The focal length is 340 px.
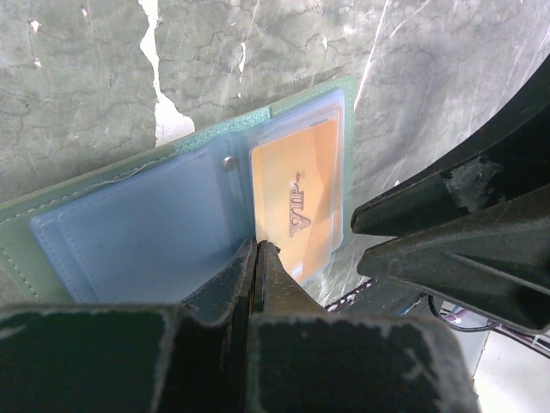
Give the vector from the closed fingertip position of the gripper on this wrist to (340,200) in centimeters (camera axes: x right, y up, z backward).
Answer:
(3.6, 2.3, -4.1)

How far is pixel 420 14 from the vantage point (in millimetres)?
200

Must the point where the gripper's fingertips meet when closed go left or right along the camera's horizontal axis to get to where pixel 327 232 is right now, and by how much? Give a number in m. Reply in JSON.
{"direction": "right", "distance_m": 0.028}

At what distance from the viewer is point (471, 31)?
0.250m

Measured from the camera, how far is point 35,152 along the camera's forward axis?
9.7 cm

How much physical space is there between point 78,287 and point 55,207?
2.8cm

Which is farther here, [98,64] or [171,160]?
[171,160]

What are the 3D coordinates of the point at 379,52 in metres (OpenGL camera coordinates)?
(0.059, 0.087, -0.186)

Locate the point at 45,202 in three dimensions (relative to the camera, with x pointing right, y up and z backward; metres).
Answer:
(-0.069, 0.002, -0.101)

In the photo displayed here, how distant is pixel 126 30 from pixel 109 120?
0.028 meters

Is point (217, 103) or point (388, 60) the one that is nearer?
point (217, 103)

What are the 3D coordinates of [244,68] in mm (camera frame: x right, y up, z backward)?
(-12, 56, -134)

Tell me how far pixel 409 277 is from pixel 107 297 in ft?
0.406

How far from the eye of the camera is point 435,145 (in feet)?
0.877

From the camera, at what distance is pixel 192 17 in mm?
114

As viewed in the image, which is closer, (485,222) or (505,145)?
(485,222)

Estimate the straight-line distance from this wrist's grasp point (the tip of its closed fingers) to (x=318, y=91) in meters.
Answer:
0.080

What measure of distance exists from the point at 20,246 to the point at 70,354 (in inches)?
3.47

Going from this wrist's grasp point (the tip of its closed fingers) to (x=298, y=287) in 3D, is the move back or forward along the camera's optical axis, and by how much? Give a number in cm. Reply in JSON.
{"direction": "back", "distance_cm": 5.7}

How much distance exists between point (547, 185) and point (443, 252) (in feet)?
0.141

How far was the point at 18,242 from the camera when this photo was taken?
9.9cm

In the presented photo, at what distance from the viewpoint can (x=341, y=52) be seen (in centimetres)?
16.7

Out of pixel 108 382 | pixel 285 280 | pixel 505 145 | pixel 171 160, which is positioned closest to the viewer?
pixel 108 382

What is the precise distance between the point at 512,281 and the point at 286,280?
11.0cm

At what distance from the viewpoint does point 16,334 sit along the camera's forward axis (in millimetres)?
32

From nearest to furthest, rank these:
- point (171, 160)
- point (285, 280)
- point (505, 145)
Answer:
point (285, 280) < point (171, 160) < point (505, 145)

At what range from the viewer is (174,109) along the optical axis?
12.0cm
